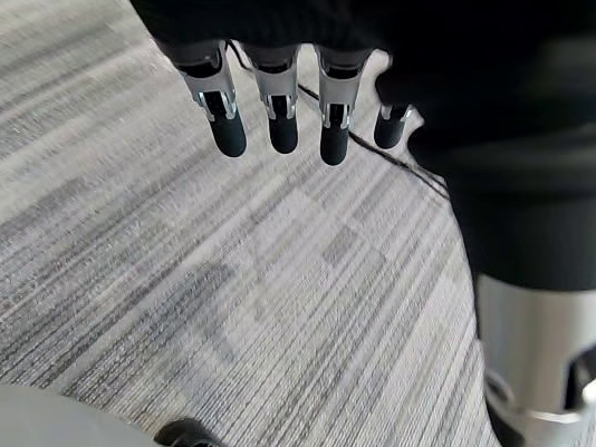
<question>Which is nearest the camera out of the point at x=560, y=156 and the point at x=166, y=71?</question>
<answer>the point at x=560, y=156</answer>
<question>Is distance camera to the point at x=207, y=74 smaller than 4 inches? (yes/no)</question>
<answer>no</answer>
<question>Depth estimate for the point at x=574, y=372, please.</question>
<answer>about 2.8 inches</answer>
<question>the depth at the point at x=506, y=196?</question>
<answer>about 2.3 inches</answer>
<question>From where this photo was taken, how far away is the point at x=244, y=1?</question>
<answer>about 2.7 inches</answer>
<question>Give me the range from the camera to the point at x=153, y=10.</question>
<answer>about 3.0 inches</answer>
